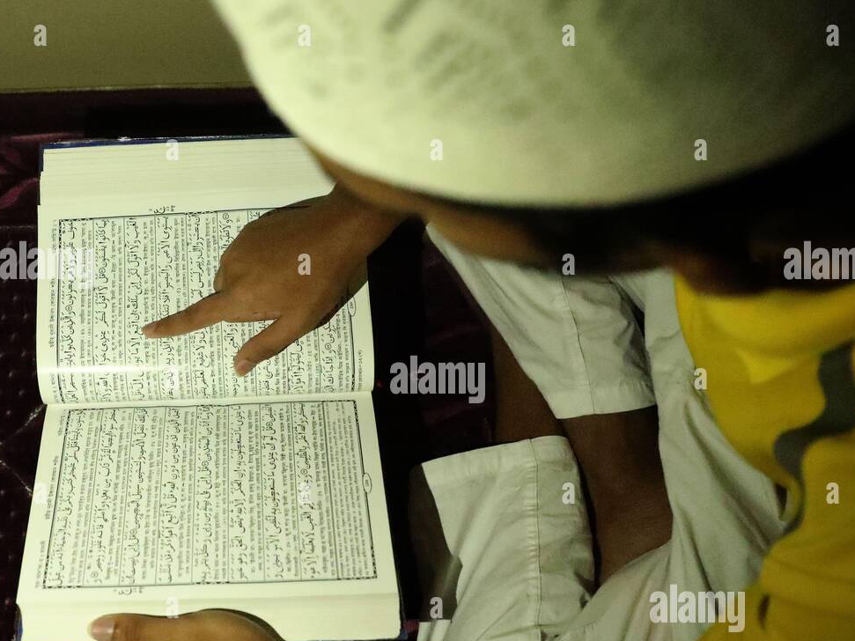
Going by actual dimensions, which is the bigger object here, the open book @ x=187, y=419 or the book page @ x=207, y=507?
(A) the open book
(B) the book page
Answer:
A
How far do you reckon the book page @ x=207, y=507 is from the open book @ x=187, y=419?
(A) 43 mm
(B) 65 mm
Answer:
B
